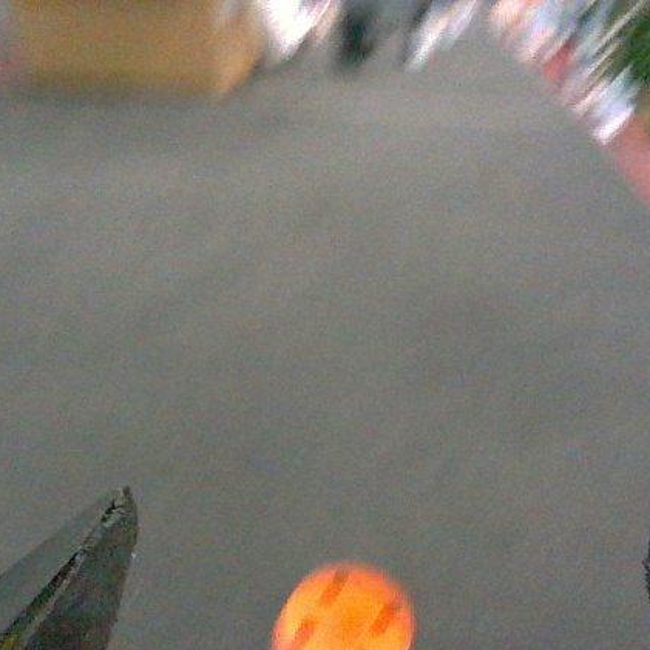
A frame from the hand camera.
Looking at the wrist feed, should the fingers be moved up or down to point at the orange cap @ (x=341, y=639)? down
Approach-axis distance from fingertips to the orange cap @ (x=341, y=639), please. around 5.3 centimetres
